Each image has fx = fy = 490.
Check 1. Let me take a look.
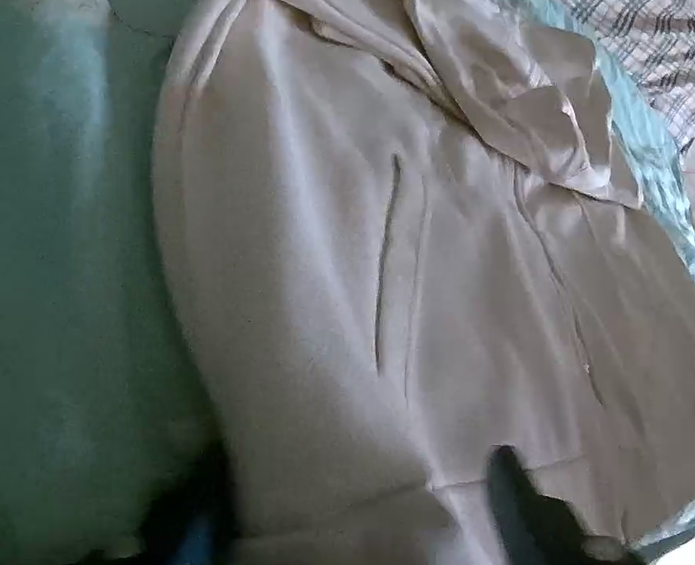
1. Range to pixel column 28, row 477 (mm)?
About 81 mm from the camera.
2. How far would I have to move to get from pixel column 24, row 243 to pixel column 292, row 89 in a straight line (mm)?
130 mm or so.
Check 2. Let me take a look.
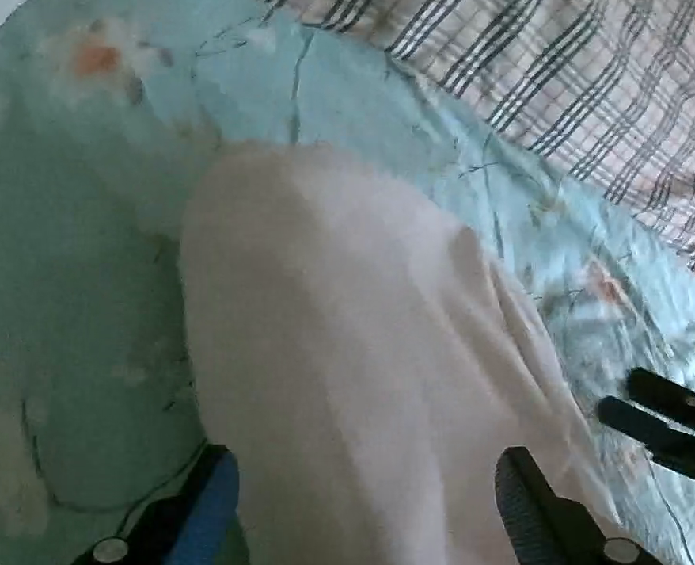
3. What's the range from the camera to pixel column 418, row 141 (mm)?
The camera is 479 mm from pixel column 418, row 141.
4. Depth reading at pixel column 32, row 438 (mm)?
It's about 154 mm away.
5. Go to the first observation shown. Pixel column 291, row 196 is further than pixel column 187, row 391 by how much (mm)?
About 30 mm.
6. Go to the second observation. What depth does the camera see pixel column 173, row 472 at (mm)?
Looks like 181 mm.
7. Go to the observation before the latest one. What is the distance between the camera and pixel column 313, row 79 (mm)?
That's 215 mm.
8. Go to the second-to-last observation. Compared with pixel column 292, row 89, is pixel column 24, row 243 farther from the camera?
No
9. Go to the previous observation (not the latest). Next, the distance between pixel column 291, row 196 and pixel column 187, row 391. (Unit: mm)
It comes to 65 mm.
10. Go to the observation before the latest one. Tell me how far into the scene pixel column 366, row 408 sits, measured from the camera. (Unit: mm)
Roughly 116 mm from the viewpoint.
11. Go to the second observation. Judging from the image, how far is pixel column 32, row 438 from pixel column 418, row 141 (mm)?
~428 mm
